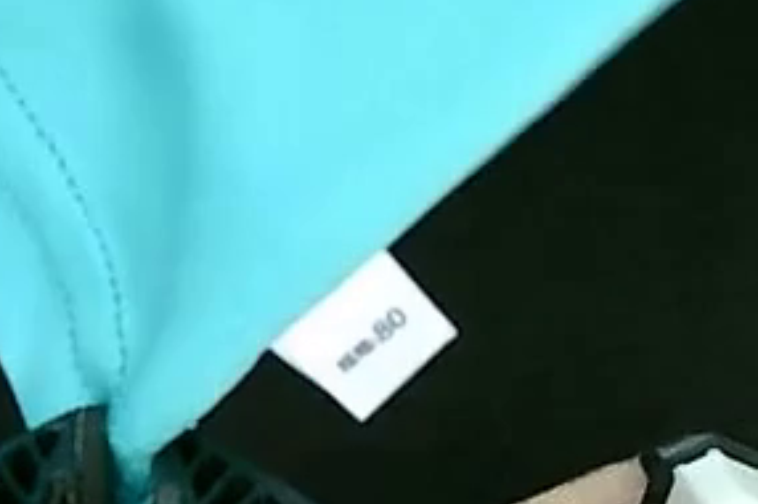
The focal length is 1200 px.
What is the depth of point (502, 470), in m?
0.244
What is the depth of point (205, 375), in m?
0.140
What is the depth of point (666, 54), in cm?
19.8
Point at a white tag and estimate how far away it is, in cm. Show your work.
Position in the image: (364, 335)
Edge pixels: (318, 383), (421, 291)
Size in the image = √((421 − 318)² + (383 − 291)²) = 138 px
Real size ≈ 2.6 cm
Distance = focal length × real size ÷ size in the image = 1200 × 2.6 ÷ 138 = 22.6 cm
